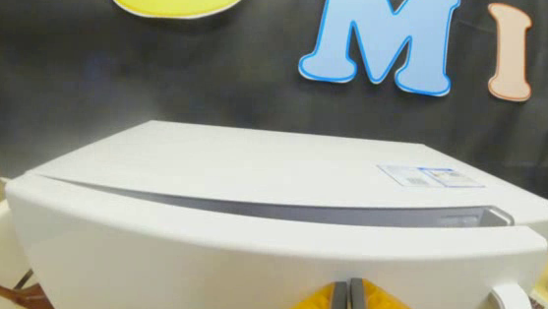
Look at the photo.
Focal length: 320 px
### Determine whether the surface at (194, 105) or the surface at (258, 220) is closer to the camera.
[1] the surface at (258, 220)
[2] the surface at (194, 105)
1

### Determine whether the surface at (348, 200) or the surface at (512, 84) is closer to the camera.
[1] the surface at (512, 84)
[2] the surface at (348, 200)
2

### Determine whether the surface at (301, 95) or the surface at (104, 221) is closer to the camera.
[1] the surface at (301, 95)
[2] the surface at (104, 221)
2

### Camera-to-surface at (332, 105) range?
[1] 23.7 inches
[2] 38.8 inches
1

